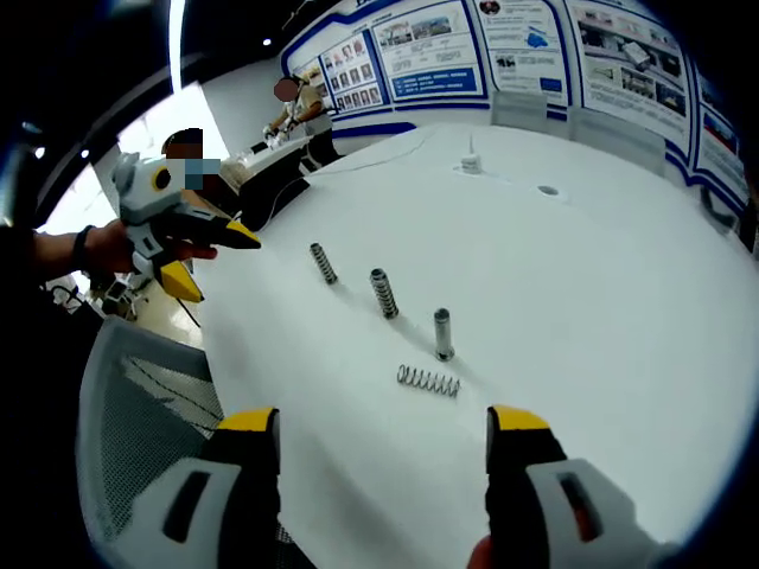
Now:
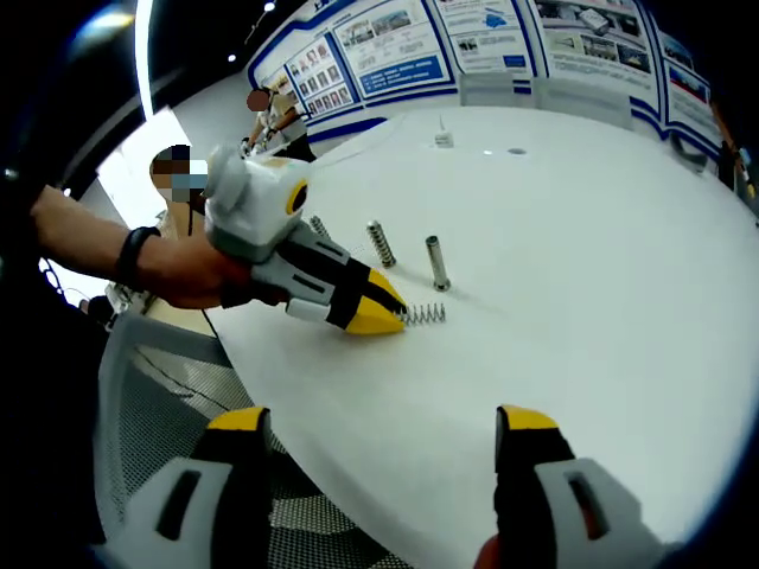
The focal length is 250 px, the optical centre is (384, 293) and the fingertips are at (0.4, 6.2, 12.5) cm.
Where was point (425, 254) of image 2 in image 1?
[431, 319]
